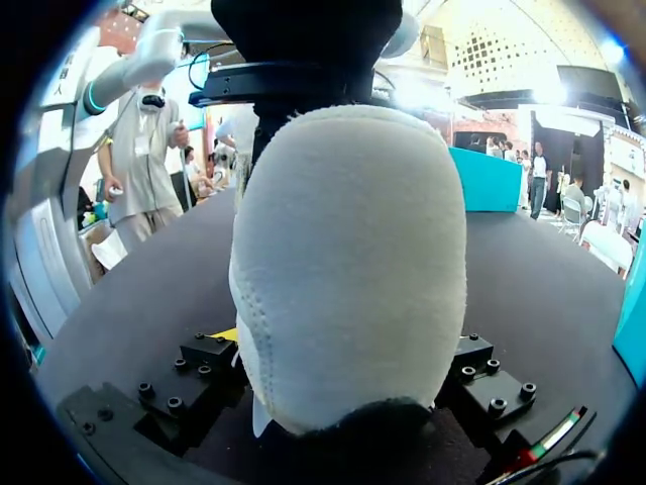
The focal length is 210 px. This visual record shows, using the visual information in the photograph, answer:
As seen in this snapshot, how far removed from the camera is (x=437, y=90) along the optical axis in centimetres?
412.2

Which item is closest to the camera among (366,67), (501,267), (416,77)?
(366,67)

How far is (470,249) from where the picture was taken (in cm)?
25.3

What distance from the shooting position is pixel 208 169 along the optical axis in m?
3.548

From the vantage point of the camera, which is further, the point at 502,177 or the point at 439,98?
the point at 439,98

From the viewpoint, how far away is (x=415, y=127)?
0.152 feet

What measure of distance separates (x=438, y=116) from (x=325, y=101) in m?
6.203

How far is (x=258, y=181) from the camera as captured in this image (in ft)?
0.164

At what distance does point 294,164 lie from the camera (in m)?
0.046

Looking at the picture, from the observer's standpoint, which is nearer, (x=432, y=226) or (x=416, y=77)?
(x=432, y=226)

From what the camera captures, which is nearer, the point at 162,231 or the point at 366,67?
the point at 366,67

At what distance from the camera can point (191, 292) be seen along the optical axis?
0.178m

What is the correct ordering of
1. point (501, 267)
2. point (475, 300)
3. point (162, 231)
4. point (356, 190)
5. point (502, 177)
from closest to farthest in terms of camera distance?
point (356, 190) < point (475, 300) < point (501, 267) < point (162, 231) < point (502, 177)

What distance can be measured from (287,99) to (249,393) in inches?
6.45

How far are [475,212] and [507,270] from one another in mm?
268

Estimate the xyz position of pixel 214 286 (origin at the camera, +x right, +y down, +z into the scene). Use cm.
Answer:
(-12.6, 3.9, 18.9)

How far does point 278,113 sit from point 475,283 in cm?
22.2

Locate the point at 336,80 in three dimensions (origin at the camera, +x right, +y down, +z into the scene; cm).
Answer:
(0.0, -8.4, 8.2)

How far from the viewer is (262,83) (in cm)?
7.7

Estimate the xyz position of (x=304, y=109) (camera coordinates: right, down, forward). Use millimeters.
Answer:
(-17, -71, 91)

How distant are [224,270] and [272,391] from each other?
206mm

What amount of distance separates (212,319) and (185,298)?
54 millimetres

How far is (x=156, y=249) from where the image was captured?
0.908ft
